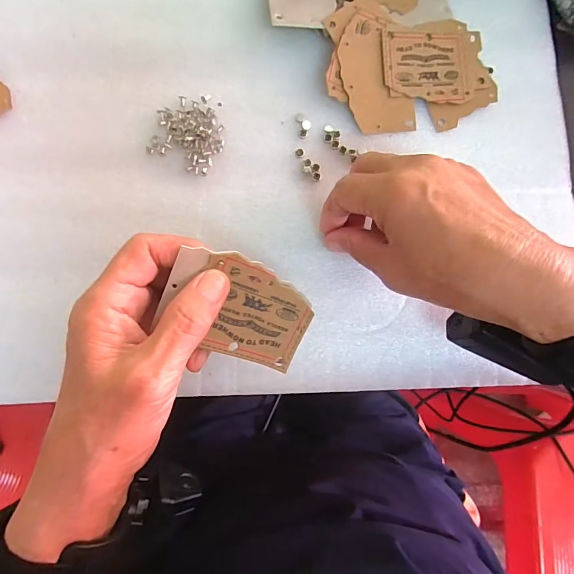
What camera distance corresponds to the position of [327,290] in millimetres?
272

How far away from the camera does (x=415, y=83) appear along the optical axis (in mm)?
290

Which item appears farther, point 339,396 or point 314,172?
point 339,396

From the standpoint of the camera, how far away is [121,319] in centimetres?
18.4

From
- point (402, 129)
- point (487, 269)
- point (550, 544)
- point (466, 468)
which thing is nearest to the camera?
point (487, 269)

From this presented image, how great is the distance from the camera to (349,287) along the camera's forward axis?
272 mm

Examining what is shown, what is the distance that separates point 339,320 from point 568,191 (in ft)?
0.66

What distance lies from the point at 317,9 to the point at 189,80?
0.11 m

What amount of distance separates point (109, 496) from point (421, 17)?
1.247ft

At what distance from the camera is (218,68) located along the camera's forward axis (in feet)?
0.95

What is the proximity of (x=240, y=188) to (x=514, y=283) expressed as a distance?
184mm

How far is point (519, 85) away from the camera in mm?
303

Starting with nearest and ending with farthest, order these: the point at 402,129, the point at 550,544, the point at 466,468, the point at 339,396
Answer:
the point at 402,129
the point at 339,396
the point at 550,544
the point at 466,468

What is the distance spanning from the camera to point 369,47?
285mm

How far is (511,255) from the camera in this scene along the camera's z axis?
0.18m

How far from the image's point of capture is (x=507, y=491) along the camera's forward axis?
0.58 metres

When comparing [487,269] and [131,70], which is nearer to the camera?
[487,269]

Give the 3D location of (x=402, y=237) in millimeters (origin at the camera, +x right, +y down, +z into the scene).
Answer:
(59, -25, 198)

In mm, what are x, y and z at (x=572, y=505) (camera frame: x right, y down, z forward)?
(387, 296, 529)

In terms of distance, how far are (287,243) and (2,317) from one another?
0.650ft

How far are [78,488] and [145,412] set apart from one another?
4.4 centimetres

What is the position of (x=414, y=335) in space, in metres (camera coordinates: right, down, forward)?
(0.088, 0.033, 0.270)

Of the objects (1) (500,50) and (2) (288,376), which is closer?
(2) (288,376)
